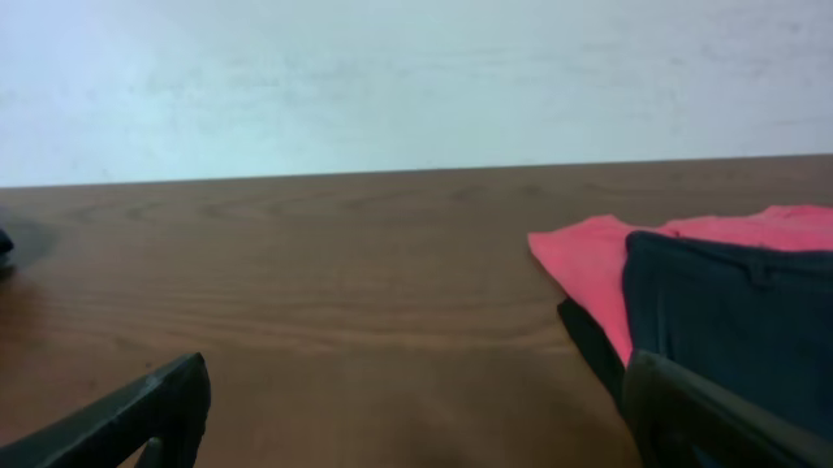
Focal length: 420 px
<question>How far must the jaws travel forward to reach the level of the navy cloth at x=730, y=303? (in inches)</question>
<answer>Approx. 7.6 inches.</answer>
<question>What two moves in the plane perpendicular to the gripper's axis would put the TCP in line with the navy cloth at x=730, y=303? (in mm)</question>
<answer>The sideways and vertical offset from the gripper's axis to the navy cloth at x=730, y=303 is 238 millimetres to the right and 108 millimetres down.</answer>
